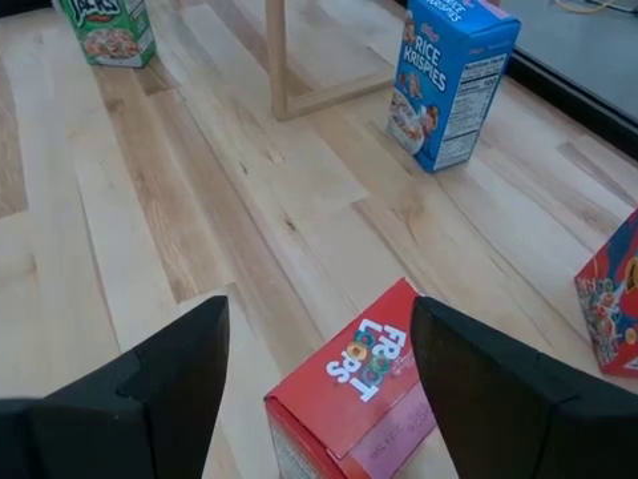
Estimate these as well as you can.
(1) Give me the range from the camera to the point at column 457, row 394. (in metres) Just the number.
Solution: 0.084
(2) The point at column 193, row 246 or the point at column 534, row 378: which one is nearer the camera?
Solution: point at column 534, row 378
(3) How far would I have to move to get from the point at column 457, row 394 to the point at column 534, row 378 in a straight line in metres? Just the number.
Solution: 0.020
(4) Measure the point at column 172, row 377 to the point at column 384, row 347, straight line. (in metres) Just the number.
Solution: 0.095
